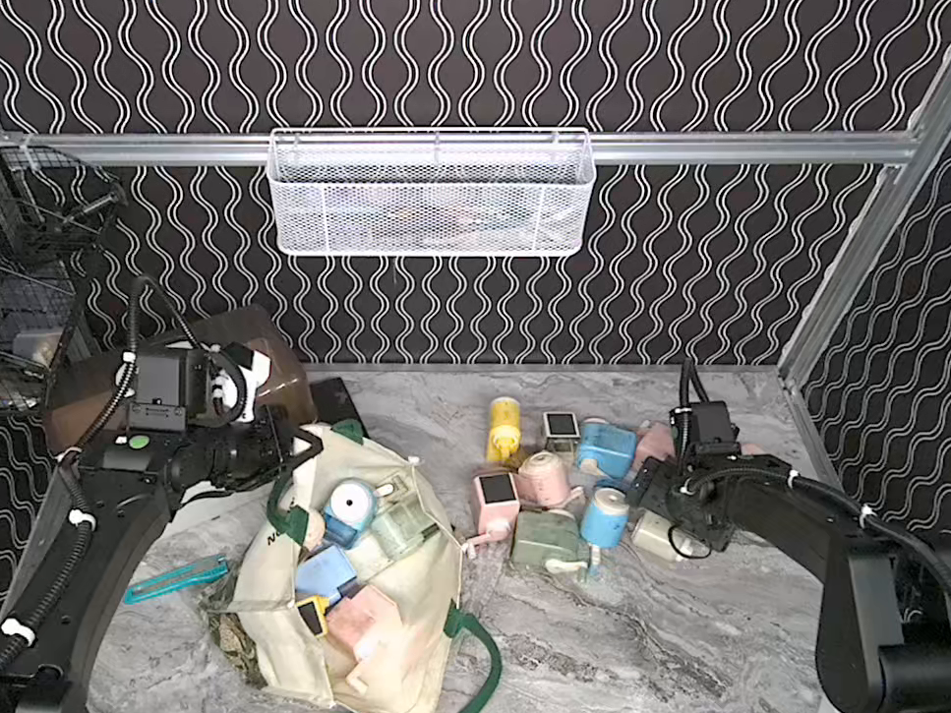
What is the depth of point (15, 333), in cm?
85.5
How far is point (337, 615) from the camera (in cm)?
90.0
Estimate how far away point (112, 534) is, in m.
0.522
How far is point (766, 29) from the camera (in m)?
0.858
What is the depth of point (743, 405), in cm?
118.5
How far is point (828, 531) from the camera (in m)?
0.572
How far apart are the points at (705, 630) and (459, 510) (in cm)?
35.7
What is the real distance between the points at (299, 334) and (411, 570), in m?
0.462
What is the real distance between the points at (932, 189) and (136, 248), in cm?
109.4
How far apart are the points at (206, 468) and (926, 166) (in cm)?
97.6
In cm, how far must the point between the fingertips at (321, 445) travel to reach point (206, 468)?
16.3
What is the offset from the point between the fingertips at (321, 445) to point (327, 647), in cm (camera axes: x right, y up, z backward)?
-0.1, -24.6, -8.0
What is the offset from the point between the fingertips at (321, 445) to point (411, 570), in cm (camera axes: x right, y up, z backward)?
10.2, -16.9, -17.7
